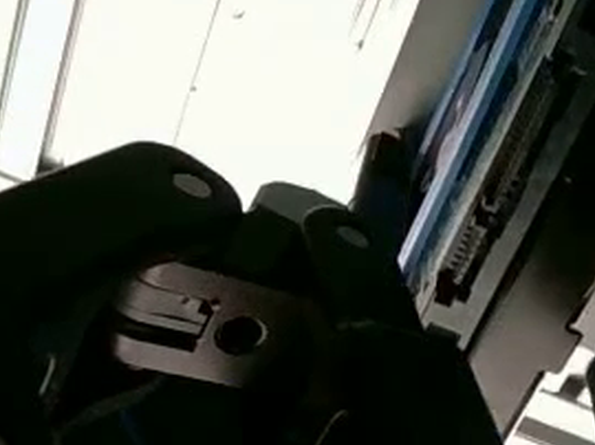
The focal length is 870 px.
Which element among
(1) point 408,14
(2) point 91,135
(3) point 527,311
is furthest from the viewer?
(2) point 91,135

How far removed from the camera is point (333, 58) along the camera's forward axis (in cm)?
27.8

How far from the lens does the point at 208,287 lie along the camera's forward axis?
4.07 inches

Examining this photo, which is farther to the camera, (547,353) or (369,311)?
(547,353)

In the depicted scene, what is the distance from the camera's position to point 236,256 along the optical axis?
0.109 metres

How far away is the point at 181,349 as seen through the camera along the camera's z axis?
0.104 metres

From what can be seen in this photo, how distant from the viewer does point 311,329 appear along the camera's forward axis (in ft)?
0.351

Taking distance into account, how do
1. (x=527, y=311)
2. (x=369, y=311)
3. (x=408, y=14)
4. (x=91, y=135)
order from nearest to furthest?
(x=369, y=311), (x=527, y=311), (x=408, y=14), (x=91, y=135)

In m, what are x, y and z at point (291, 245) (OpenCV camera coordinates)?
(0.000, 0.003, 0.114)

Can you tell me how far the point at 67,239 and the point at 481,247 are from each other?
5.9 cm

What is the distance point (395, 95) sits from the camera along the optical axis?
27.4 cm

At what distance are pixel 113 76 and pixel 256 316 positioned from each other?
20.3cm

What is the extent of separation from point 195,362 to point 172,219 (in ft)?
0.055

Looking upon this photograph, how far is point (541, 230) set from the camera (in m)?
0.122

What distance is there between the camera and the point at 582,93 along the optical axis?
0.113m

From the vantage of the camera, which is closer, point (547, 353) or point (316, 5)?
point (547, 353)

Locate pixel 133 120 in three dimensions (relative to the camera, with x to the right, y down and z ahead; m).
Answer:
(-0.051, -0.032, 0.299)

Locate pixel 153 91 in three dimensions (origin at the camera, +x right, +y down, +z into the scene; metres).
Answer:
(-0.044, -0.041, 0.294)

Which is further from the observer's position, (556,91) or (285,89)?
(285,89)

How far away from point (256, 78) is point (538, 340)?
0.574 ft

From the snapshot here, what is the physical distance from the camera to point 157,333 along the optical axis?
0.104m

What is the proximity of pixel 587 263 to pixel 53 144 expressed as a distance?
0.224 meters
